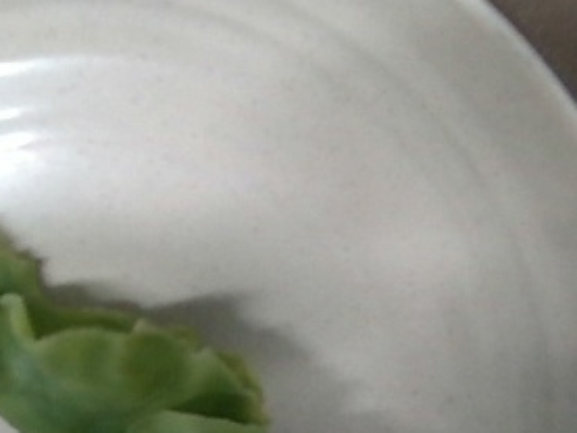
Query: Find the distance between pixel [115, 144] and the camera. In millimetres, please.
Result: 138 mm
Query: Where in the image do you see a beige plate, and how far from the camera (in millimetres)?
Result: [455, 209], 136 mm
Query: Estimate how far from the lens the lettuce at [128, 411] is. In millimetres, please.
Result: 134 mm
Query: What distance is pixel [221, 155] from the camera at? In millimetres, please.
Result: 137 mm
